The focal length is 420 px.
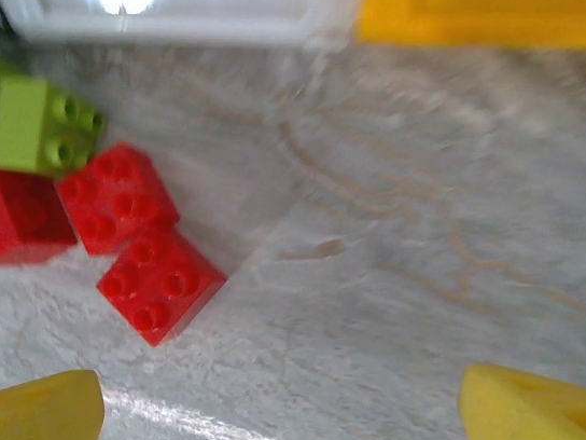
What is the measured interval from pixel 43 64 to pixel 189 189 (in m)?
0.090

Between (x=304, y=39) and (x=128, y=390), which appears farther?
(x=128, y=390)

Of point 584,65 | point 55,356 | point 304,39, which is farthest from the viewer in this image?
point 55,356

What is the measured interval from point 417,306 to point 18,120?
0.155 meters

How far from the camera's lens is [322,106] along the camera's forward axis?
0.160 m

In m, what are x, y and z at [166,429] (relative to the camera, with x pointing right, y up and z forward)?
(-0.049, -0.081, 0.158)

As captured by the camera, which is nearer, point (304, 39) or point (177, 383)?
point (304, 39)

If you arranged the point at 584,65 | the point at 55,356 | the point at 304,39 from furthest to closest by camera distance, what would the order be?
the point at 55,356
the point at 584,65
the point at 304,39

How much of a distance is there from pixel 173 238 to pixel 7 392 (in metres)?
0.081

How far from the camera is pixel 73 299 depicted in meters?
0.169

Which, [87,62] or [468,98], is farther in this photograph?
[87,62]

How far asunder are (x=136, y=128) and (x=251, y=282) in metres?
0.079

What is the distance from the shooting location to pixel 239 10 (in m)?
0.127

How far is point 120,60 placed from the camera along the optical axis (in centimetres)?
17.4

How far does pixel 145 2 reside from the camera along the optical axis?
5.16 inches

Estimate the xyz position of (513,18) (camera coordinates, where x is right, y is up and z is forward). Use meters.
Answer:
(0.058, 0.053, 0.113)

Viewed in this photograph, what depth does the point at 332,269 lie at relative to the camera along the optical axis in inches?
6.07

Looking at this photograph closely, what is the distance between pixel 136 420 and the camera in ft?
0.526

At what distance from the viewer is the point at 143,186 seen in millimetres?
148

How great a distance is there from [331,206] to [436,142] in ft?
0.143

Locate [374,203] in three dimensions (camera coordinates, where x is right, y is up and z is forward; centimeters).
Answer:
(2.9, 0.6, 15.4)

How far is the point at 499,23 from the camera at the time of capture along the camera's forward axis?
11.4 cm

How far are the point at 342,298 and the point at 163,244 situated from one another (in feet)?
0.219
